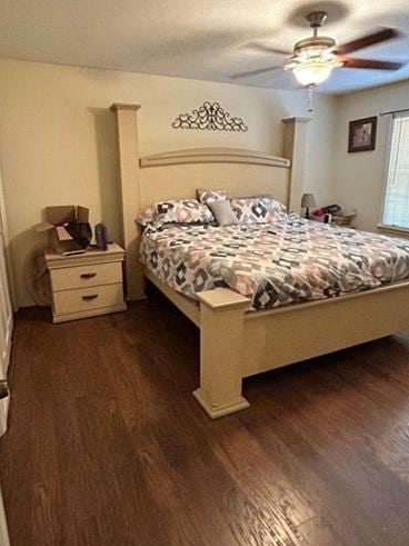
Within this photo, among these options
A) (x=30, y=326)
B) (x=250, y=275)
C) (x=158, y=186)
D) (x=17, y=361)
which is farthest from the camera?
(x=158, y=186)

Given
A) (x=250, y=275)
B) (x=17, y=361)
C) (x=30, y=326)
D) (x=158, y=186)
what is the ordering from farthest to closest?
(x=158, y=186) → (x=30, y=326) → (x=17, y=361) → (x=250, y=275)

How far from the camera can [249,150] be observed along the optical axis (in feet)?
13.8

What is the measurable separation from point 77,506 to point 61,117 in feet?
10.2

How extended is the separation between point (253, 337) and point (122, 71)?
291cm

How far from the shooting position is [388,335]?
2.70m

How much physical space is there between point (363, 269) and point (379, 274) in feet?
0.45

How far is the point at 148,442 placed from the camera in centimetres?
182

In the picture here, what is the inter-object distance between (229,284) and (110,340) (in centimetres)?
124

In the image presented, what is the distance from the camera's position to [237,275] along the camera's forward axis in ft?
6.80

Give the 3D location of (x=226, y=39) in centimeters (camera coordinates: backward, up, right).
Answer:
(-261, 176, 16)

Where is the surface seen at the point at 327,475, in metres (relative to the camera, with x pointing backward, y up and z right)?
(-1.65, -0.90, 0.54)

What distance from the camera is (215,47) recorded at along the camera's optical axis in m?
2.77

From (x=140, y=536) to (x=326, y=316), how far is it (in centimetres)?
155

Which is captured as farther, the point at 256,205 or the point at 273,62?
the point at 256,205

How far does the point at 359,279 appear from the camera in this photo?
2.33 meters

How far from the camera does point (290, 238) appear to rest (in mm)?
3053

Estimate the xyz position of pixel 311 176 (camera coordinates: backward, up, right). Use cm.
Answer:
(-492, 135, 147)

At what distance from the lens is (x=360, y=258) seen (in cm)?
240

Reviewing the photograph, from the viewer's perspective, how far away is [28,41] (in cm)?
260

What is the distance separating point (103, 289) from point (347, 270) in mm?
2078

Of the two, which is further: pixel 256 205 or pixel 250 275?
pixel 256 205

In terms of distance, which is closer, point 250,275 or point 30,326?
point 250,275
